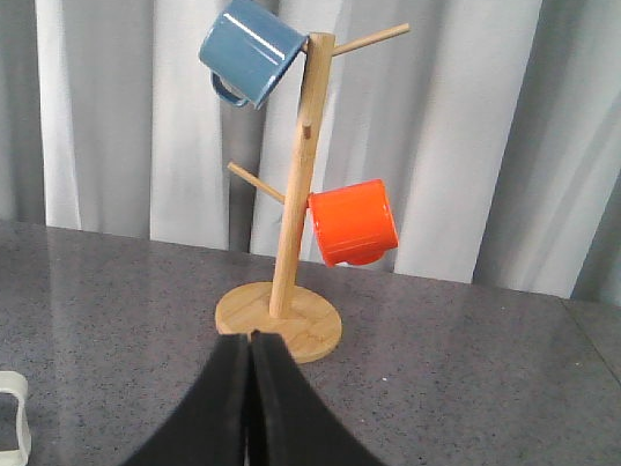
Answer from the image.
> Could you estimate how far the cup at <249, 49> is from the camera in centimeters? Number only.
45
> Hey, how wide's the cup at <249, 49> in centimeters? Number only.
7
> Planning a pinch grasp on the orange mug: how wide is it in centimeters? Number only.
7
